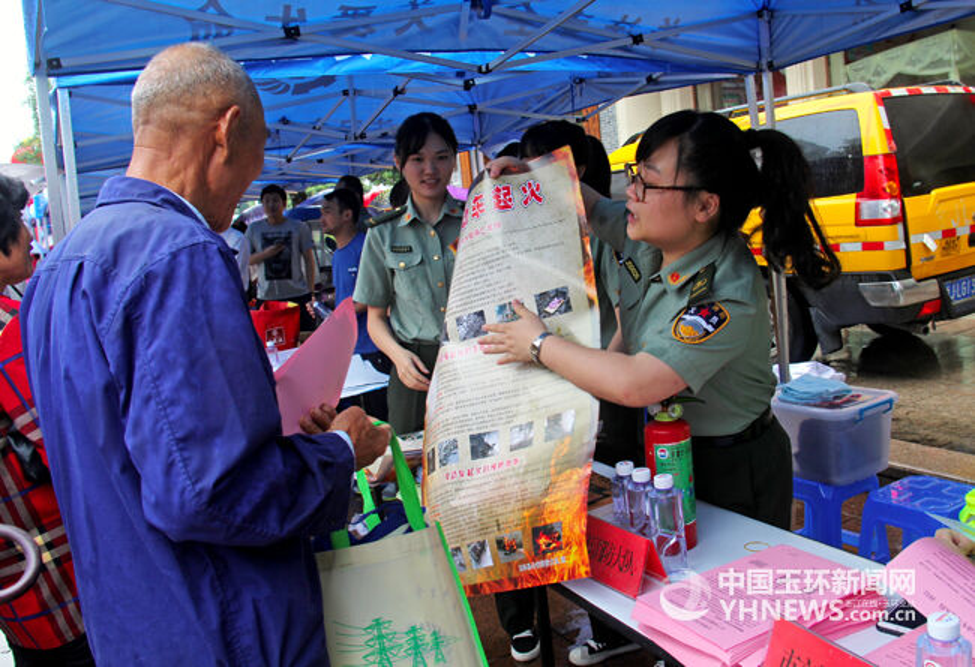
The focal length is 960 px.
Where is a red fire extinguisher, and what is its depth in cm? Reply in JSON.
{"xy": [674, 457], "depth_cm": 179.1}
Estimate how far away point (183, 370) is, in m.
1.245
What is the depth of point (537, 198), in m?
1.979
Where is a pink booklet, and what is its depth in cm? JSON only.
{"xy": [317, 367], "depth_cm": 161.1}
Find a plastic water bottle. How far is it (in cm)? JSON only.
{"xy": [669, 525], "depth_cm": 179.8}
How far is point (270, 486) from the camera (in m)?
1.289
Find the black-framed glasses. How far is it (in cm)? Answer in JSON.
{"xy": [650, 186], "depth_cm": 191.7}
